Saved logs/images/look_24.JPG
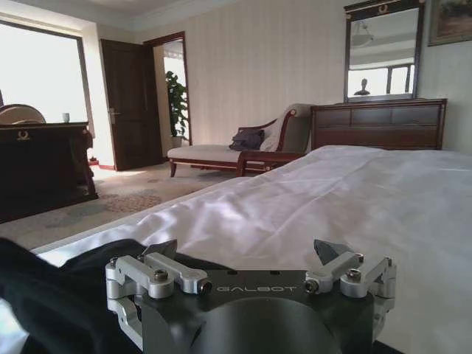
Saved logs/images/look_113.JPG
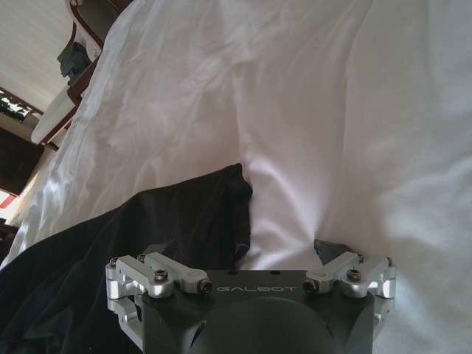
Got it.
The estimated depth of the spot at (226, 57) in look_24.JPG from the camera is 4.00 m.
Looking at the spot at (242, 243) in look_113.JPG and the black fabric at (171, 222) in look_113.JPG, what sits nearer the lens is the spot at (242, 243) in look_113.JPG.
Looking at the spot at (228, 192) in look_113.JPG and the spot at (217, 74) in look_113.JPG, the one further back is the spot at (217, 74) in look_113.JPG.
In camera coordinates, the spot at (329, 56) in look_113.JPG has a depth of 0.26 m.
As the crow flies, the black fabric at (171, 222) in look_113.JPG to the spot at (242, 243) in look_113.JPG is 0.09 m.
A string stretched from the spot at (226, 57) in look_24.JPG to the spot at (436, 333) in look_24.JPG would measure 4.18 m.
